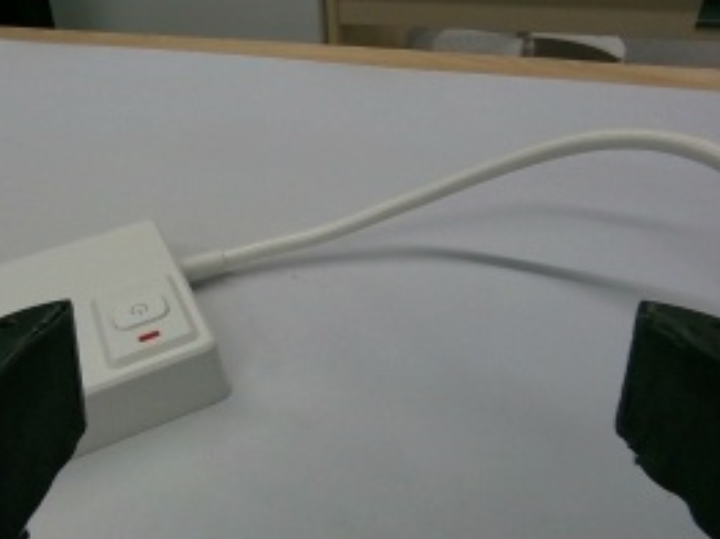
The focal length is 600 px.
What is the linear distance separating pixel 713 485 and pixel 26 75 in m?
0.533

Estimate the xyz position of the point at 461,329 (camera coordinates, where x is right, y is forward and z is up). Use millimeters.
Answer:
(35, 217, -22)

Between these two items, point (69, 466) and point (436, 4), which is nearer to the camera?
point (69, 466)

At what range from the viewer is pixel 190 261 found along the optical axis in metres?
0.237

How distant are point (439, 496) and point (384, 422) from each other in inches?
1.14

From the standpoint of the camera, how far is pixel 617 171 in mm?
300

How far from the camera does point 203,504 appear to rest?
16.3 centimetres

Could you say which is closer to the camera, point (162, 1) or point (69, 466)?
point (69, 466)

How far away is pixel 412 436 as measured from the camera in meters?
0.181

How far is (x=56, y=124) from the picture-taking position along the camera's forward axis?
0.380 meters

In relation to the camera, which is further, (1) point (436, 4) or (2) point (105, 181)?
(1) point (436, 4)

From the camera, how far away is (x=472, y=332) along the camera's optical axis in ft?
0.707

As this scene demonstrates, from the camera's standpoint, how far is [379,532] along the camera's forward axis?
0.514 ft

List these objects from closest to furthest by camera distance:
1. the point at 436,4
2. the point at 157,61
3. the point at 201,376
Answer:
1. the point at 201,376
2. the point at 157,61
3. the point at 436,4

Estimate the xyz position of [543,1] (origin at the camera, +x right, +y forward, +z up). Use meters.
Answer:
(0.395, 1.358, 0.585)

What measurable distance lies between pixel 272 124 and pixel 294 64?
104mm

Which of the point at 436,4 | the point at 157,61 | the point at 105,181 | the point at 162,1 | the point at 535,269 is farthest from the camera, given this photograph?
the point at 162,1

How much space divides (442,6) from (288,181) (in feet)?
4.202

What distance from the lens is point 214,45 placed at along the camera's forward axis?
1.850 ft

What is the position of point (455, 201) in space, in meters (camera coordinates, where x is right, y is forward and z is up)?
(0.044, 0.284, 0.032)

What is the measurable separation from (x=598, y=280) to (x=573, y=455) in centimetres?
8.3

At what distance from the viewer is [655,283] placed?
23.4 centimetres

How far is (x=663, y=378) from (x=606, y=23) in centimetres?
144.7
